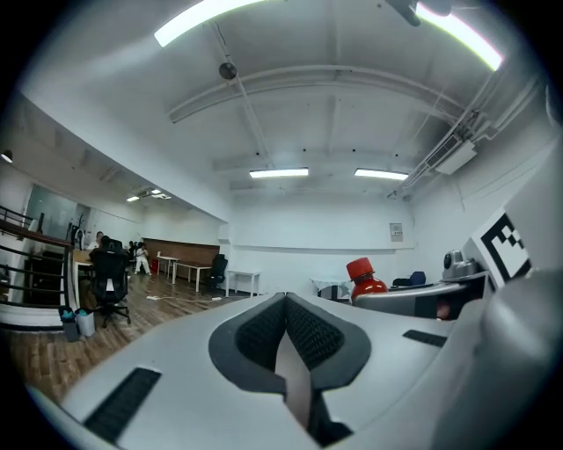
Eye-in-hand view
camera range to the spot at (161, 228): 476 cm
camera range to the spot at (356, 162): 269 cm
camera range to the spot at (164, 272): 423 cm
